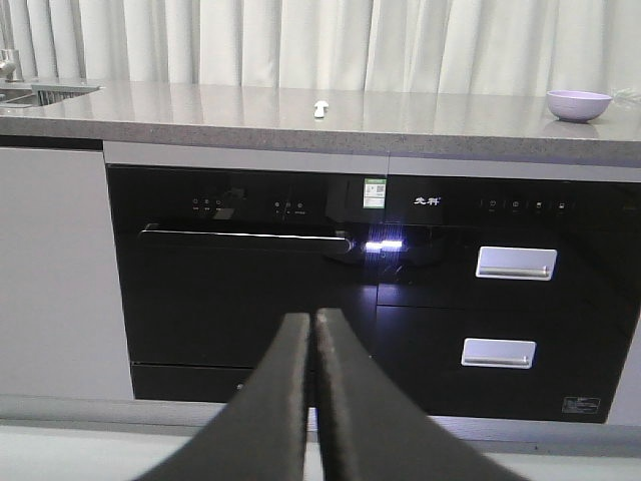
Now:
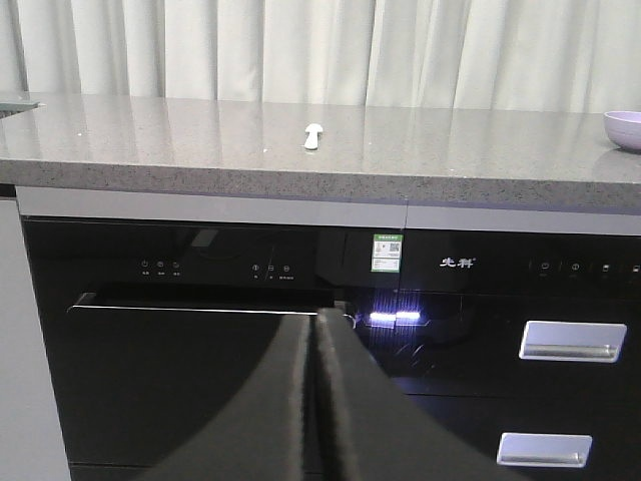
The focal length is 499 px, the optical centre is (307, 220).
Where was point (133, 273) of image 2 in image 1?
[187, 208]
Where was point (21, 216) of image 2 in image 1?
[106, 164]
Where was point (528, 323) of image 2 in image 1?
[481, 248]
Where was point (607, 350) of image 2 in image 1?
[544, 270]
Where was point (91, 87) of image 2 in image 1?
[137, 76]
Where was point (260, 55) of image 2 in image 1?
[278, 49]
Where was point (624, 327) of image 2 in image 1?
[555, 252]
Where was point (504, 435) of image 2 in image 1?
[466, 340]
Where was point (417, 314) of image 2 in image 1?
[400, 242]
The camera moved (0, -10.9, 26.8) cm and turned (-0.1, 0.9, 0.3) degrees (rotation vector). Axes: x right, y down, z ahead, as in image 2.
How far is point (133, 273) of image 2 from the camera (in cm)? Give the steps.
Match in image 1: (187, 208)
Lens distortion: small
With the camera's turn undone = (187, 208) rotated by (0.1, -0.9, -0.3) degrees = (179, 208)
Disparity in y = 208 − 273 = -65 px
Pixels from centre = 208 − 220 = -12 px
Depth = (focal length × move down − pixels from centre × move ahead) ÷ disparity = (499 × (-10.9) − (-12) × 26.8) ÷ (-65) = (-5439.1 − (-321.6)) ÷ (-65) = -5117.5 ÷ (-65) = 78.7 cm
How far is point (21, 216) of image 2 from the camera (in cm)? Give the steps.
Match in image 1: (106, 164)
Lens distortion: small
With the camera's turn undone = (106, 164) rotated by (0.1, -0.9, -0.3) degrees = (96, 164)
Disparity in x = 96 − 21 = 75 px
Pixels from centre = 96 − 307 = -211 px
Depth = (focal length × move right − pixels from centre × move ahead) ÷ disparity = (499 × 0 − (-211) × 26.8) ÷ 75 = (0 − (-5654.8)) ÷ 75 = 5654.8 ÷ 75 = 75.4 cm
